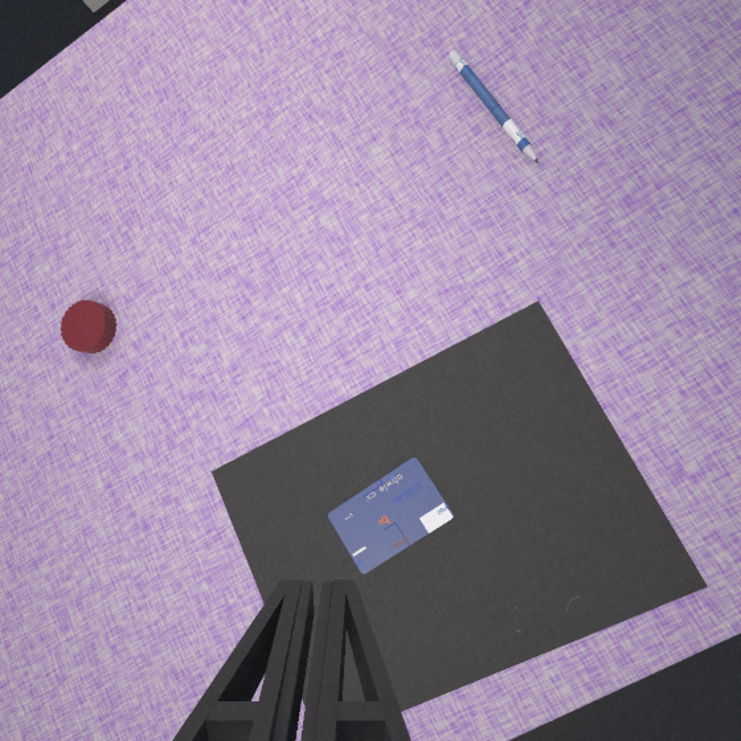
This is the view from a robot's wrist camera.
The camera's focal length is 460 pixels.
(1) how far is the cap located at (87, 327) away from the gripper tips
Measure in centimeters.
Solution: About 42.7 cm from the cap located at (87, 327).
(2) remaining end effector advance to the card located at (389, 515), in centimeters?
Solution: 24.0 cm forward.
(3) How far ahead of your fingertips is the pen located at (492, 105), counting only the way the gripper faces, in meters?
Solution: 0.349 m.
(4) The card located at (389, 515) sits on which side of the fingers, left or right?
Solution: I'm going with right.
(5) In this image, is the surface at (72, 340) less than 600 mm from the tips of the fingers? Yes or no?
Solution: yes
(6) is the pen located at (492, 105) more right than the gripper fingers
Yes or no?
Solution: yes
